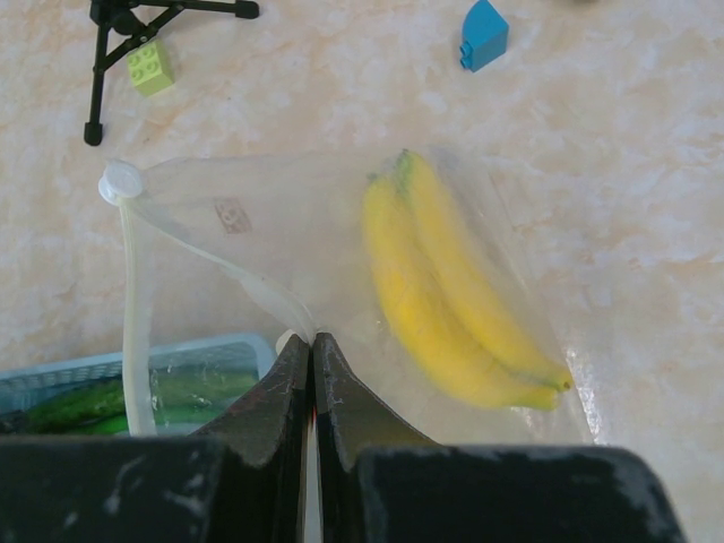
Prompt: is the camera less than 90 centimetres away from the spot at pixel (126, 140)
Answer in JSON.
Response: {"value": true}

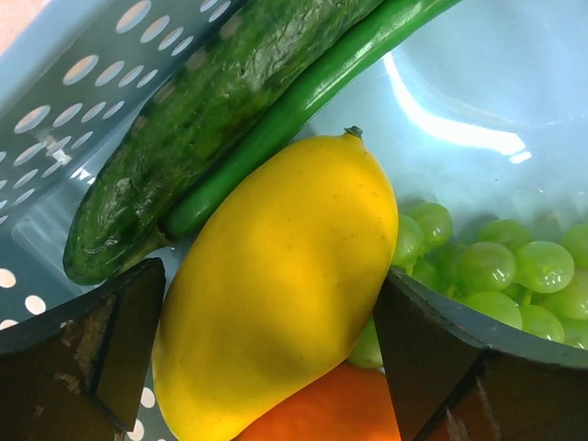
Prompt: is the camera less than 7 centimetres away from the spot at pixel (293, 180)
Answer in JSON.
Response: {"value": false}

